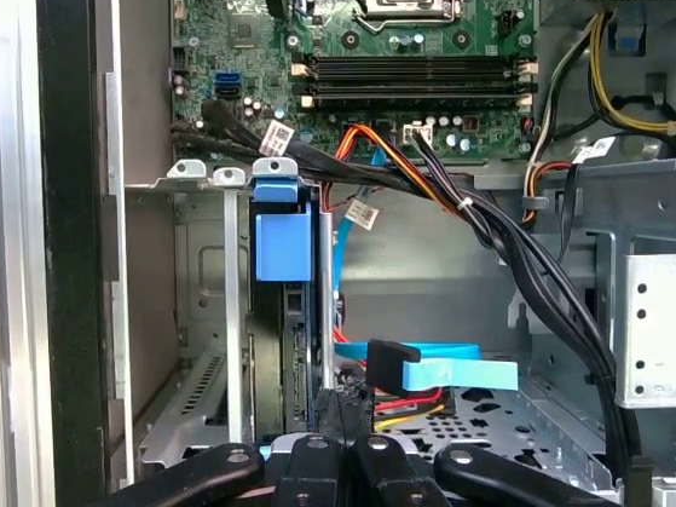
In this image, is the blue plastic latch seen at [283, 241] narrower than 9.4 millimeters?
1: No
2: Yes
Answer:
1
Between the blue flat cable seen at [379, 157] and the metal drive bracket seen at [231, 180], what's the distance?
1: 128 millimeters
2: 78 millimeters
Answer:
1
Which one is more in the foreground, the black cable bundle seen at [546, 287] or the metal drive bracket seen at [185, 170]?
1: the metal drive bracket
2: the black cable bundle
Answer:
1
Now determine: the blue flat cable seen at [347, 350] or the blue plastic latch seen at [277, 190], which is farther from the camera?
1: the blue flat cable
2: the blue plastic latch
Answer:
1
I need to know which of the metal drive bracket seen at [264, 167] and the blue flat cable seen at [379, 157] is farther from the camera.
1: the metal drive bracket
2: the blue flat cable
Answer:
2
